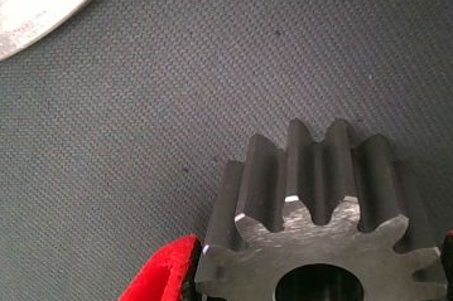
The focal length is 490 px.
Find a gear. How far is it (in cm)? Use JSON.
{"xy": [297, 248], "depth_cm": 7.7}
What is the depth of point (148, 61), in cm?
9.0
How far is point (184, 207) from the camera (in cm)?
10.7
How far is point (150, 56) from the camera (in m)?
0.090
